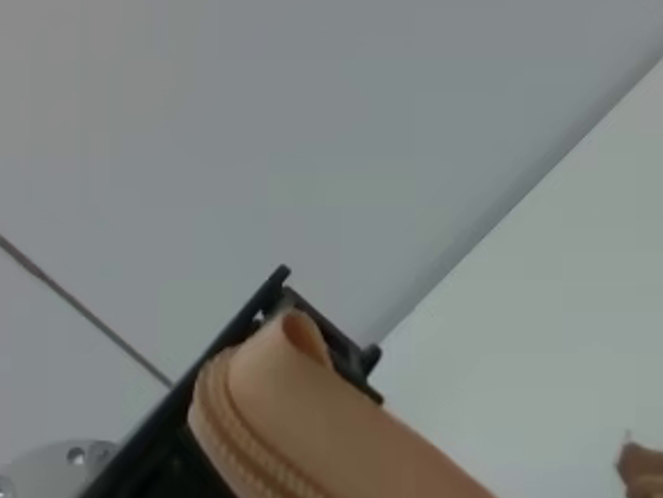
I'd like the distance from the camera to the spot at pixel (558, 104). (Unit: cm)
78.9
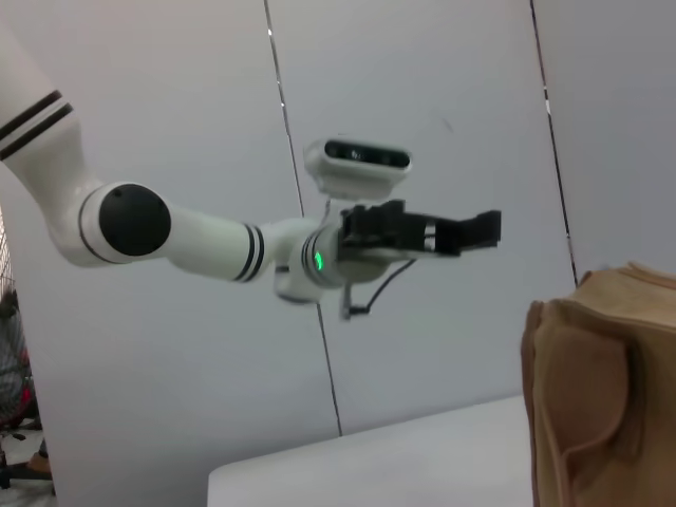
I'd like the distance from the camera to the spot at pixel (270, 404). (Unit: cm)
90.5
